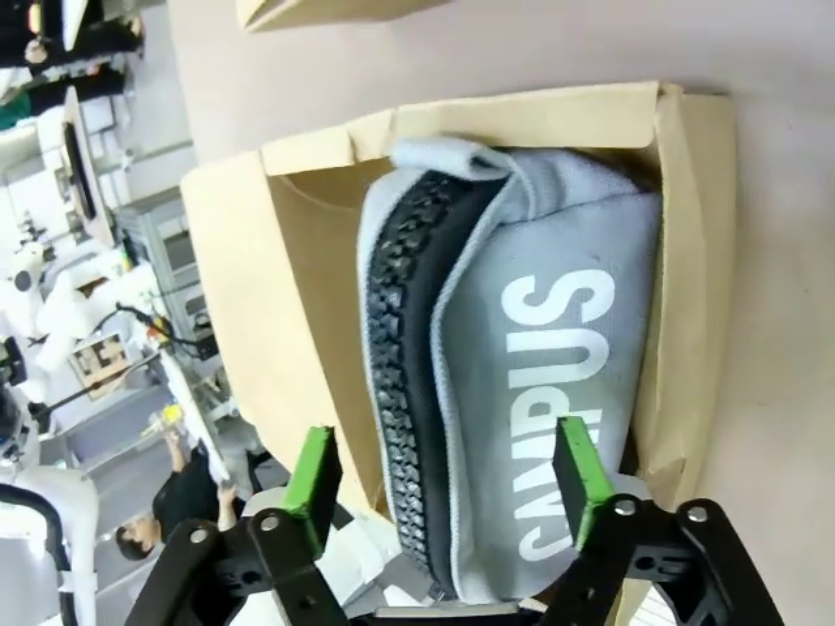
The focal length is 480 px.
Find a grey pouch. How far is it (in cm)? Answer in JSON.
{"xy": [517, 331], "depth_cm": 14.1}
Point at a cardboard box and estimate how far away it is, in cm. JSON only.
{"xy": [274, 211], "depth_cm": 22.1}
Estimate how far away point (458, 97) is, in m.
0.22
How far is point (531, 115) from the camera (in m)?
0.10
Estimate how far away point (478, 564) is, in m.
0.18
